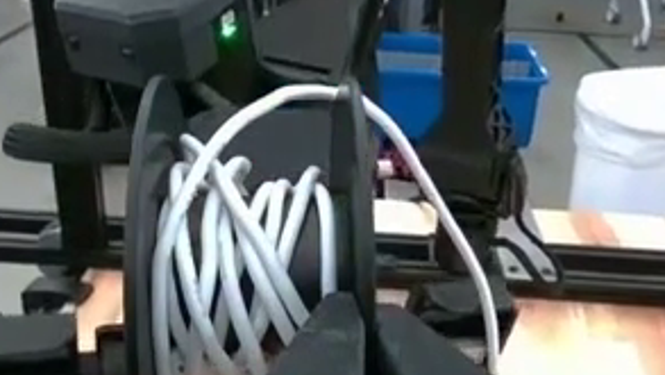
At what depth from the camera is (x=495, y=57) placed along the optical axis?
57.3 centimetres

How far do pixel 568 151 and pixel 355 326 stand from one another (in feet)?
9.62

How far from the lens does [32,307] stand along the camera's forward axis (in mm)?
642

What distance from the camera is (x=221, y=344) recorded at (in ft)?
0.40

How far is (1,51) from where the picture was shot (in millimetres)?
3814

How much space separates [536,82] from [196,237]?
6.477 feet

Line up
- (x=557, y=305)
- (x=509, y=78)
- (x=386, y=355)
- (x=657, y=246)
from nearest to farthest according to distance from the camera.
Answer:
1. (x=386, y=355)
2. (x=557, y=305)
3. (x=657, y=246)
4. (x=509, y=78)

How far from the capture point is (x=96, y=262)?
2.262ft

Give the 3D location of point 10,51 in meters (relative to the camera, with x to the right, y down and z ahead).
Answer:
(-1.707, -0.719, 3.816)

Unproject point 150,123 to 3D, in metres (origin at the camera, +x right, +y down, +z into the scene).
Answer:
(-0.032, -0.011, 0.128)

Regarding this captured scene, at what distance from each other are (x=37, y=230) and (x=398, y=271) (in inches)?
14.32

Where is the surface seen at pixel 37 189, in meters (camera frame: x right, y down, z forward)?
(-0.995, 0.008, 2.430)

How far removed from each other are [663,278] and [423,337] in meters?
0.68

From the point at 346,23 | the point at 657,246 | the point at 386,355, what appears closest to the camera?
the point at 386,355

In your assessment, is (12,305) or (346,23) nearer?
(346,23)

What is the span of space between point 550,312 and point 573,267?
68 millimetres

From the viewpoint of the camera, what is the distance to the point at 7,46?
153.60 inches

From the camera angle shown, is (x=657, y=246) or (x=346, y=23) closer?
(x=346, y=23)

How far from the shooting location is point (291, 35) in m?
0.36

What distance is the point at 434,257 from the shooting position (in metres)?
0.70

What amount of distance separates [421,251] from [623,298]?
0.19 m

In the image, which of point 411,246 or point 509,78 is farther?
point 509,78

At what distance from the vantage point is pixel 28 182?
96.92 inches
